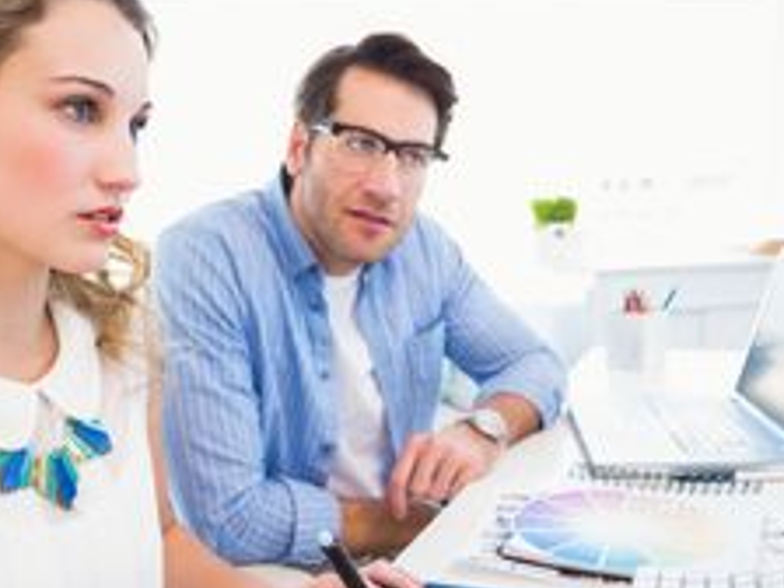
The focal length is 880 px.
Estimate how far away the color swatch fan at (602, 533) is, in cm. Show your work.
Opposite edges: (498, 519), (730, 542)
Real span ≈ 25.2 cm
Apparent span = √((730 − 498)² + (542 − 519)²) = 233 px
Distance from the camera = focal length × real span ÷ apparent span = 880 × 25.2 ÷ 233 = 95.2 cm
